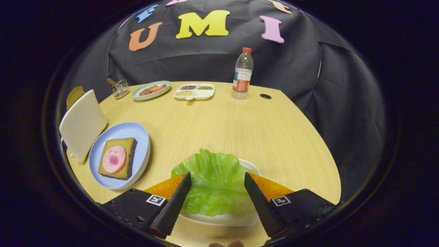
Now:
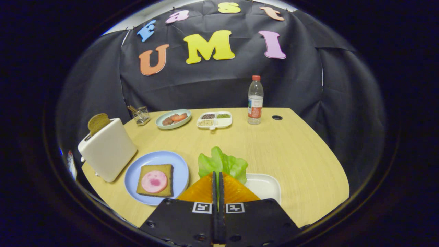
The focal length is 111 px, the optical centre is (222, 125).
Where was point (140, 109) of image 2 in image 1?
[119, 82]
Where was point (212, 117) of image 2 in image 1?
[192, 88]
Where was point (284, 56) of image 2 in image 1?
[282, 40]
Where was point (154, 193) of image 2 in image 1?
[112, 174]
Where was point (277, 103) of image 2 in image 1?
[267, 84]
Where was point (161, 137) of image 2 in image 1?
[134, 108]
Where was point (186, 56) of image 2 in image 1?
[176, 31]
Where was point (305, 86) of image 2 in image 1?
[299, 73]
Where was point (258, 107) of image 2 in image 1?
[244, 80]
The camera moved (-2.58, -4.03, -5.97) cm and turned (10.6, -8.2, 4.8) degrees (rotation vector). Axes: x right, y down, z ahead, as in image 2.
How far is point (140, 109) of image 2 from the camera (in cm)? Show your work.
In image 1: (119, 82)
Lens distortion: too large to triangulate
Depth by eye ≈ 54.2 cm
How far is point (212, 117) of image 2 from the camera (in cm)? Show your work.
In image 1: (192, 88)
Lens distortion: too large to triangulate
Depth by eye ≈ 55.8 cm
